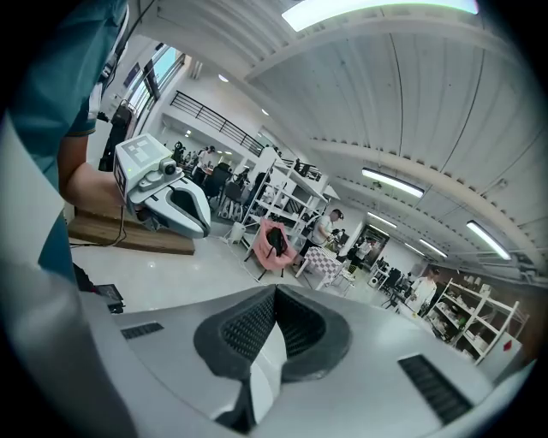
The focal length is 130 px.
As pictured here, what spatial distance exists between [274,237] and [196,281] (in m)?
1.437

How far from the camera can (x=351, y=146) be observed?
87.00 inches

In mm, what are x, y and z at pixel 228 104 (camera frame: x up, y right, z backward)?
(6680, -2805, -5701)

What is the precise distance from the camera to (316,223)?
2.734 m

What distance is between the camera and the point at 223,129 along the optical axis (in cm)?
638.2

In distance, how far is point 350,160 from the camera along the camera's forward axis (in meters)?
2.720

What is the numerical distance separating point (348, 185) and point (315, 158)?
1.520 metres

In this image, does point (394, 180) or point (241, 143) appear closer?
point (394, 180)

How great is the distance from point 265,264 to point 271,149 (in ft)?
27.886

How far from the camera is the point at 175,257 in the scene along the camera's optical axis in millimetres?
1499

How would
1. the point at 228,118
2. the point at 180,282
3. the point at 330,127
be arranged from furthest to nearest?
the point at 228,118
the point at 330,127
the point at 180,282

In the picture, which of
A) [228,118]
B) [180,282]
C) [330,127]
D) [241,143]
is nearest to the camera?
[180,282]

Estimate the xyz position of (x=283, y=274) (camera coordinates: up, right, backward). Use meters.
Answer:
(-1.132, 0.145, -2.617)

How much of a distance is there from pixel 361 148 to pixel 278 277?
9.904 feet

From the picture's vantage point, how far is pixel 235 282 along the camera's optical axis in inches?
68.41

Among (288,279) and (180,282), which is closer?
(180,282)

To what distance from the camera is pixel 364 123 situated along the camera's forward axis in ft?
4.964

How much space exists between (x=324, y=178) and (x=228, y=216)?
3.305 meters

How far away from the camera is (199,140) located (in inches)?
278.32

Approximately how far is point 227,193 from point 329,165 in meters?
3.129

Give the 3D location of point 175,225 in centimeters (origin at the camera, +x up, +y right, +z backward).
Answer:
(-0.7, -14.5, -15.9)

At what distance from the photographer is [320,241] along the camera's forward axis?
2.698 metres

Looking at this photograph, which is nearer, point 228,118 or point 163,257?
point 163,257
